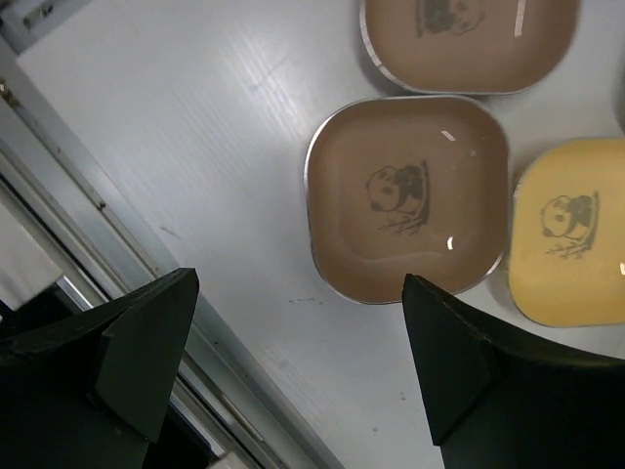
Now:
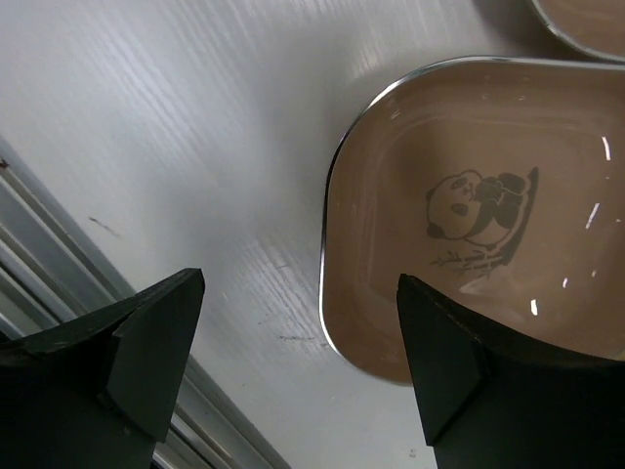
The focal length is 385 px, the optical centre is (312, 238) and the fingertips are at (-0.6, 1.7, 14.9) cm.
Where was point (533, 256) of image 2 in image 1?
[440, 215]
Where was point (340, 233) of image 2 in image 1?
[319, 213]
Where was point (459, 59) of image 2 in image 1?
[358, 101]
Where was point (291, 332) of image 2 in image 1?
[298, 296]
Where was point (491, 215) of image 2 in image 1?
[407, 192]
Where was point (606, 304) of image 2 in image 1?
[488, 232]
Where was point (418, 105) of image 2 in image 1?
[346, 131]
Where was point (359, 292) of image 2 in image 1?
[338, 249]
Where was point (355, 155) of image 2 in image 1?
[320, 165]
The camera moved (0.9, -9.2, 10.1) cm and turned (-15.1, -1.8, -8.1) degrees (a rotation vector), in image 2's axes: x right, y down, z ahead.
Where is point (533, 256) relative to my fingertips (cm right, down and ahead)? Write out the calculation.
In image 1: (440, 215)
Lens distortion: small
Corrected for the turn = (440, 215) rotated by (15.1, 1.8, 8.1) degrees = (469, 129)
Disparity in y = 129 - 256 = -127 px
Pixels from centre = 129 - 238 = -109 px
Depth = (focal length * move down - pixels from centre * move ahead) / disparity = (385 * (-9.2) - (-109) * 10.1) / (-127) = (-3542 - (-1100.9)) / (-127) = -2441.1 / (-127) = 19.2 cm
Right of the camera ≈ 11.2 cm
Down from the camera ≈ 0.9 cm
Offset = (right, down, depth) - fingertips = (11.2, 0.9, 19.2) - (-0.6, 1.7, 14.9) = (11.8, -0.8, 4.3) cm
Between the fingers? no
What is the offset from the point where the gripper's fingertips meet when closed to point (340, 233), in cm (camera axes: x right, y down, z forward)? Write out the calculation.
In image 1: (319, 213)
Lens distortion: small
Corrected for the turn = (319, 213) rotated by (15.1, 1.8, 8.1) degrees = (343, 109)
Disparity in y = 109 - 233 = -124 px
Pixels from centre = 109 - 238 = -129 px
Depth = (focal length * move down - pixels from centre * move ahead) / disparity = (385 * (-9.2) - (-129) * 10.1) / (-124) = (-3542 - (-1302.9)) / (-124) = -2239.1 / (-124) = 18.1 cm
Right of the camera = (x - centre x) * depth / focal length = (340 - 312) * 18.1 / 385 = 1.3 cm
Down from the camera = (y - centre y) * depth / focal length = (233 - 238) * 18.1 / 385 = -0.2 cm
Offset = (right, down, depth) - fingertips = (1.3, -0.2, 18.1) - (-0.6, 1.7, 14.9) = (1.9, -1.9, 3.2) cm
Between the fingers? no
